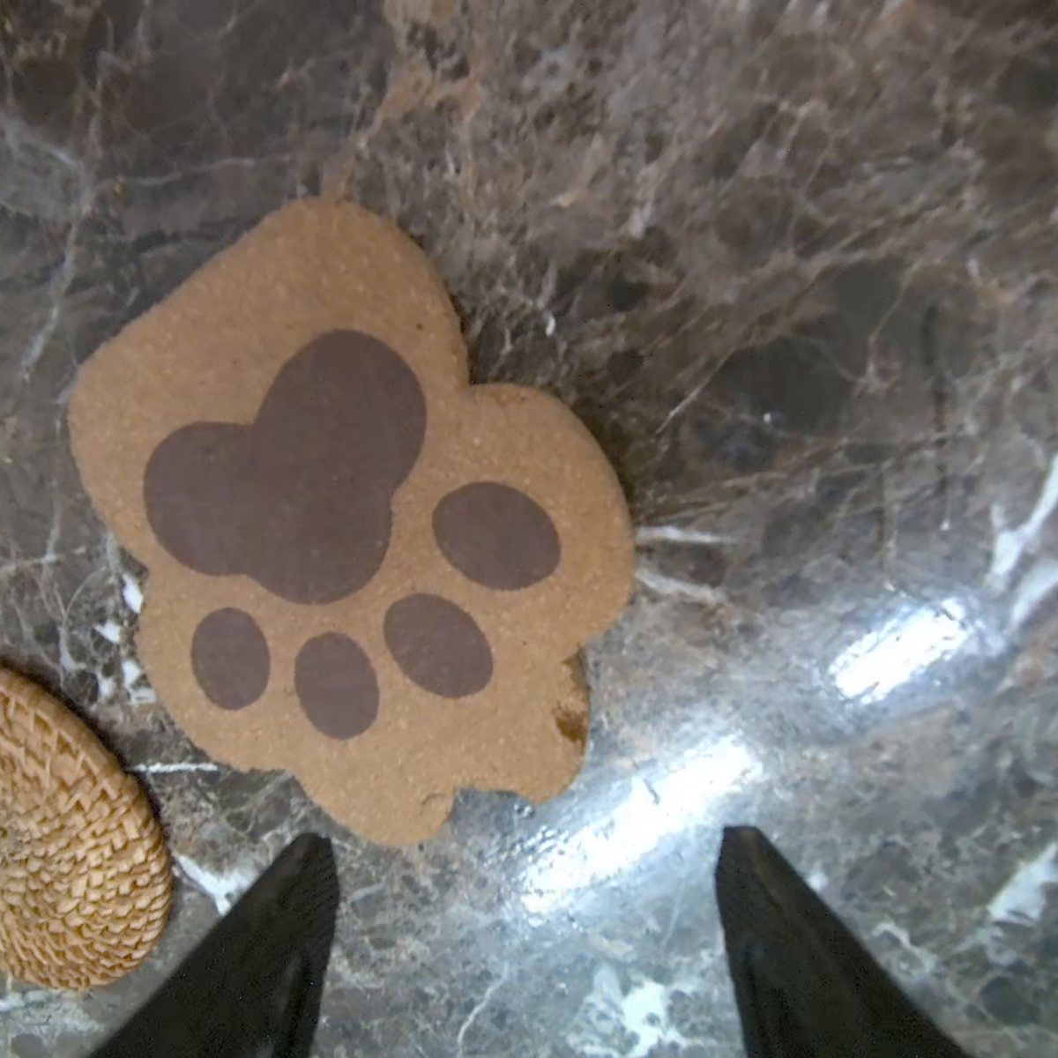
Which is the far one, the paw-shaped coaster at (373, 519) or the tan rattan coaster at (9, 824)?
tan rattan coaster
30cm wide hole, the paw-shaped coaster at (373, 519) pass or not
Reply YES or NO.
YES.
